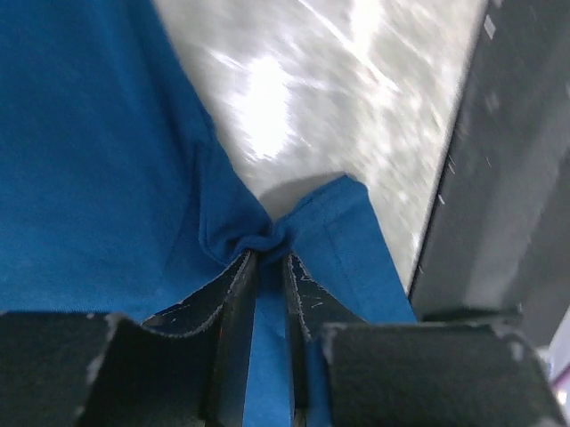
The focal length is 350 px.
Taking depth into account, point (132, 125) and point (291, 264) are 7 cm apart.
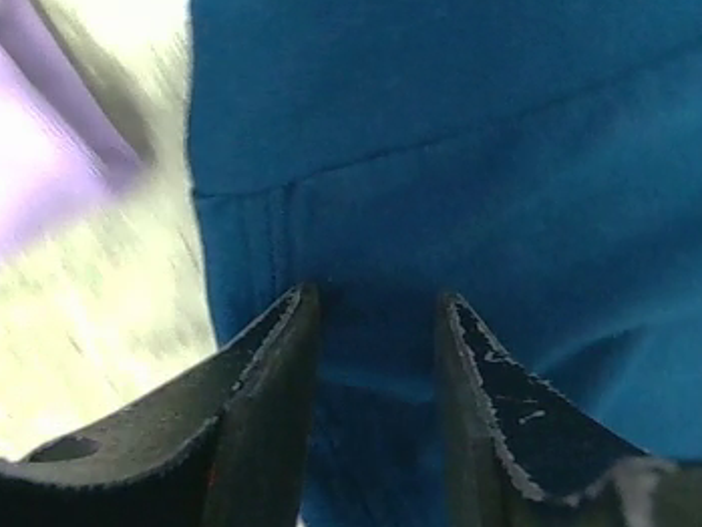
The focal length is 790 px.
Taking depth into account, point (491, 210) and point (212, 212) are 5 cm apart.
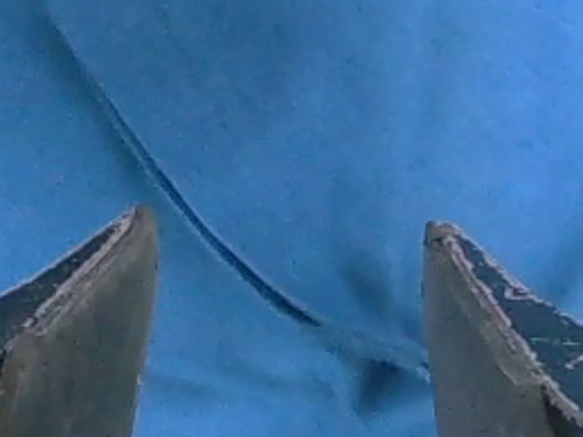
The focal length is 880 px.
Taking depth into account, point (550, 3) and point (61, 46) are 12 cm apart.
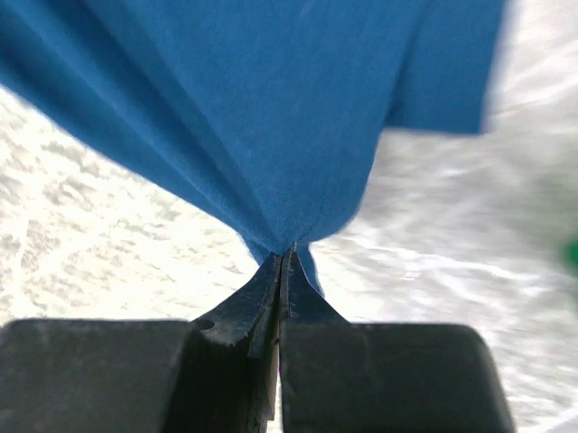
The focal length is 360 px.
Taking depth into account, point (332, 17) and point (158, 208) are 17 cm apart.
